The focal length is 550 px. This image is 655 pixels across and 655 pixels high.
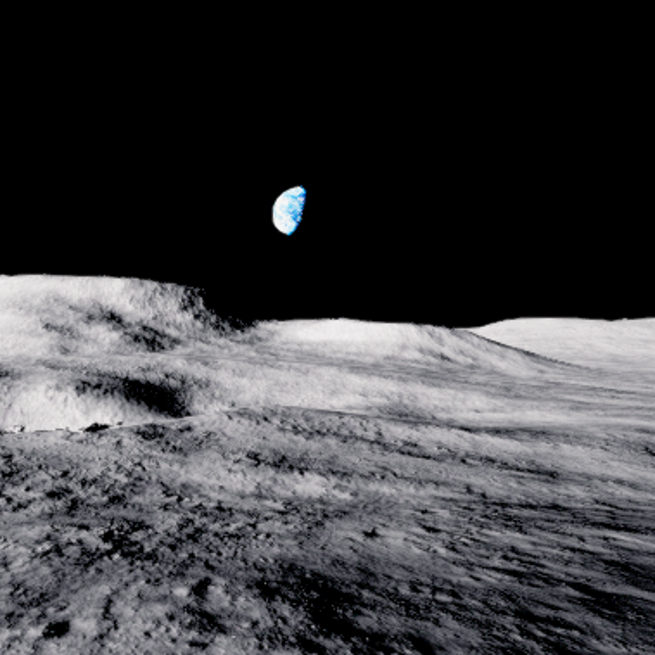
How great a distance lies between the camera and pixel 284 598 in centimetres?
1156

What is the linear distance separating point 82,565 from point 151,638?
6112mm

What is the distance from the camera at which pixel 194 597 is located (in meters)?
11.4

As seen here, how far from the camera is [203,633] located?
9.35 meters

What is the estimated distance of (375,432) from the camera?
203ft

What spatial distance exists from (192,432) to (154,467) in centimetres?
1676

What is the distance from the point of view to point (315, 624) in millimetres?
10060

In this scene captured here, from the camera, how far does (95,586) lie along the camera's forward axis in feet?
39.5

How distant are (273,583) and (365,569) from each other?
297 centimetres

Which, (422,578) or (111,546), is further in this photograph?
(111,546)

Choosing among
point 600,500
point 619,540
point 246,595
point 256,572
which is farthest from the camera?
point 600,500

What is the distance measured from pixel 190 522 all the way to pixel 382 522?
795 centimetres

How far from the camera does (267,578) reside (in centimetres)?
1314

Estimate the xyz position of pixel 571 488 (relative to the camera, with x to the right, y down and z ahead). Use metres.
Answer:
(16.47, 11.45, 38.35)

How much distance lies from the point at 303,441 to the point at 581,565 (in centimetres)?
3966

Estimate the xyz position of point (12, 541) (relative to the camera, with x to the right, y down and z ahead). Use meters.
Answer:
(-10.36, 7.20, 16.82)

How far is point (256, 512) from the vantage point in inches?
992

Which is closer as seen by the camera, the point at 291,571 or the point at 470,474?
the point at 291,571

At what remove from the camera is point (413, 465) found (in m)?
44.2

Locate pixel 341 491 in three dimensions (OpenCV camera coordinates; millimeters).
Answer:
(729, 10350, 32985)

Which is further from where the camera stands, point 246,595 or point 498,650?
point 246,595

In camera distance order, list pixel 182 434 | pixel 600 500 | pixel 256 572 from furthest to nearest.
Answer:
pixel 182 434, pixel 600 500, pixel 256 572

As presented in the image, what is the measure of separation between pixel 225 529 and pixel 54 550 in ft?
20.9
